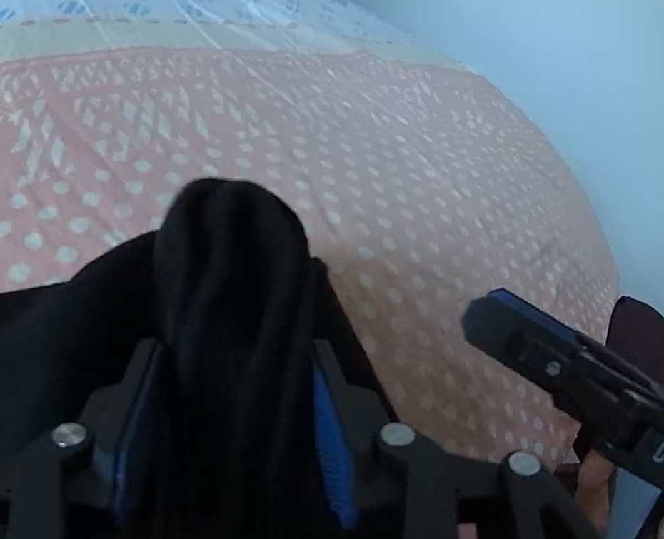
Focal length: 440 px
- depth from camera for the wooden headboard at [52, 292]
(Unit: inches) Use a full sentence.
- I don't see any wooden headboard in this image.
